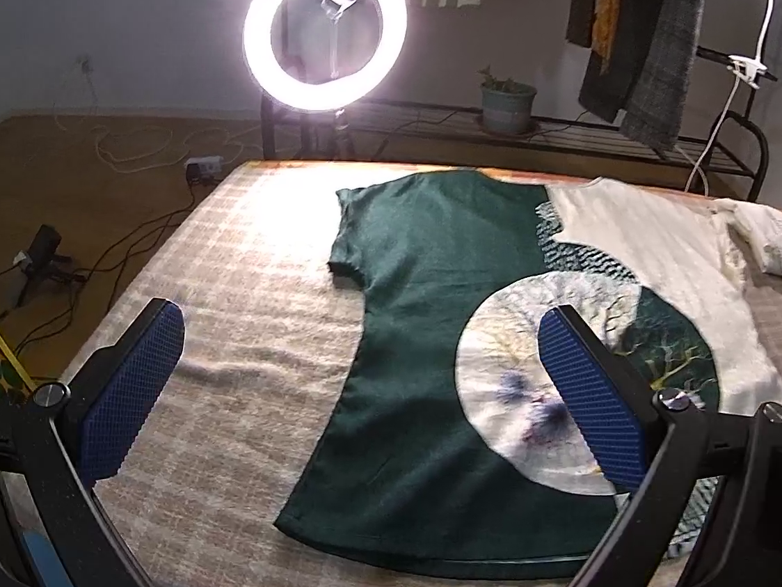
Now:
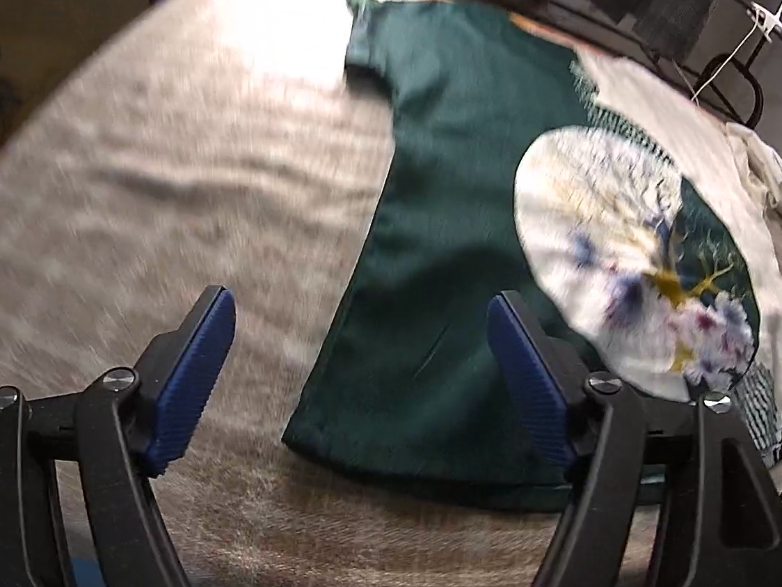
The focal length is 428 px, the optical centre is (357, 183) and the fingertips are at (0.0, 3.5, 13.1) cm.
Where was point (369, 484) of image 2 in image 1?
[328, 553]
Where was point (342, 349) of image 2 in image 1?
[315, 473]
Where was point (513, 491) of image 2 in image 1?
[427, 563]
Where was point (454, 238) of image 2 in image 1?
[402, 395]
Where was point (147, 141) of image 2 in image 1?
[189, 340]
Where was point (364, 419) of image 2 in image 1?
[326, 514]
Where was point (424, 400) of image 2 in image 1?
[367, 503]
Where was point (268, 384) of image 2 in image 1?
[270, 494]
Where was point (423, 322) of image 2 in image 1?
[371, 454]
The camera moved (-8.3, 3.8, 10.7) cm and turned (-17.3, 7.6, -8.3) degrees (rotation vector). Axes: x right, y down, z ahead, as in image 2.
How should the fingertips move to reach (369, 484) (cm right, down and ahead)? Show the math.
Match in image 1: (328, 553)
Lens distortion: too large to triangulate
Depth by eye ~ 14.4 cm
Right of the camera ~ 0.5 cm
Down from the camera ~ 12.4 cm
Offset = (right, down, depth) - fingertips = (0.5, 12.4, 14.4) - (0.0, 3.5, 13.1) = (0.5, 8.9, 1.3) cm
Between the fingers? no
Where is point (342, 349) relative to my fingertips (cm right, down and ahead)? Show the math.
Match in image 1: (315, 473)
Lens distortion: too large to triangulate
Depth by eye ~ 18.7 cm
Right of the camera ~ -0.7 cm
Down from the camera ~ 7.7 cm
Offset = (right, down, depth) - fingertips = (-0.7, 7.7, 18.7) - (0.0, 3.5, 13.1) = (-0.7, 4.2, 5.6) cm
Between the fingers? no
